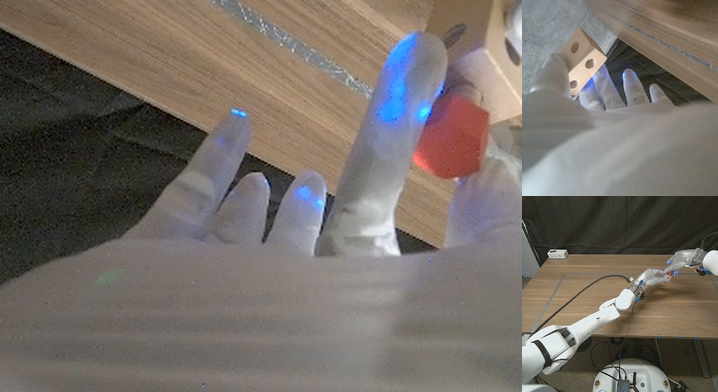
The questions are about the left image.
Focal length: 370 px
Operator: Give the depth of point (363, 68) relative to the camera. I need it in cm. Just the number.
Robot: 38.0
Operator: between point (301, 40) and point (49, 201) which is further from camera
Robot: point (49, 201)
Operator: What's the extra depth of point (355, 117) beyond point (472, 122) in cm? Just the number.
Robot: 33.4
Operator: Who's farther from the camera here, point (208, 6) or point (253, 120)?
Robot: point (253, 120)
